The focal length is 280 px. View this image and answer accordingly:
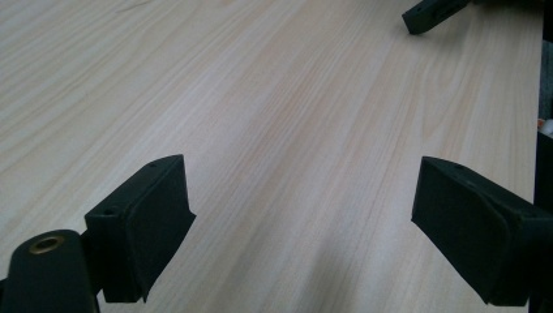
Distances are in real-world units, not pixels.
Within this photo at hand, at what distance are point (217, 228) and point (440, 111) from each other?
0.161m

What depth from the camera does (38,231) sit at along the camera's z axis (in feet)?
0.428

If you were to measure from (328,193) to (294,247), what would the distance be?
1.35 inches

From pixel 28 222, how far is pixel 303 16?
0.734 ft

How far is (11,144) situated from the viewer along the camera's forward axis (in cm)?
15.2

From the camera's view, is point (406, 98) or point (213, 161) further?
point (406, 98)

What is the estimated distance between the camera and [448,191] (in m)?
0.080

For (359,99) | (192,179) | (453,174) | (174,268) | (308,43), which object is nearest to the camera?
(453,174)

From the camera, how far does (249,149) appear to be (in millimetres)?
162

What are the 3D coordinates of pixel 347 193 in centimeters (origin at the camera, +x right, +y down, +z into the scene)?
(3.8, 2.0, 15.3)

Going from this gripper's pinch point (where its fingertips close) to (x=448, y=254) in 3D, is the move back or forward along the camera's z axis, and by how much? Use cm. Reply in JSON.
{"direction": "back", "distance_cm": 3.3}

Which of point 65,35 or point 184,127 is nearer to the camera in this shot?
point 184,127

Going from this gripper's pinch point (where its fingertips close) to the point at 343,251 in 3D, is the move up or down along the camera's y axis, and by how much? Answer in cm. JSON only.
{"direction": "down", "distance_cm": 3.8}

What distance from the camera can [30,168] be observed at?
145 mm

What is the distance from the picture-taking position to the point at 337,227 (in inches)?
5.62

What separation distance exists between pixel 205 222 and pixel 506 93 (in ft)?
0.741

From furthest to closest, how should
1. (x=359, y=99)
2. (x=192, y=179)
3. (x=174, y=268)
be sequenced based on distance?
1. (x=359, y=99)
2. (x=192, y=179)
3. (x=174, y=268)

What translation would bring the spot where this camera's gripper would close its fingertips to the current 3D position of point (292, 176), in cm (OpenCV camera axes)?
(-0.1, 0.3, 4.2)

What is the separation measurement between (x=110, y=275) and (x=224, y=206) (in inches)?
3.10

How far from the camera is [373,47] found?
0.712ft

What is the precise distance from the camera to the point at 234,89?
18.4 cm

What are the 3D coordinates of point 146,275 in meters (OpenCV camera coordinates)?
(-0.032, 0.030, 0.070)

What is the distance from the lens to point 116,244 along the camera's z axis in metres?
0.064

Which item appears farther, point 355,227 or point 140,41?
point 140,41

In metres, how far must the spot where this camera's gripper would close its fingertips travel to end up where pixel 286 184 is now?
0.040

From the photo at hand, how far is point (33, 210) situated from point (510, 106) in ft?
0.966

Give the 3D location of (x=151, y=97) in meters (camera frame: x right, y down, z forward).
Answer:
(-0.077, -0.037, 0.175)
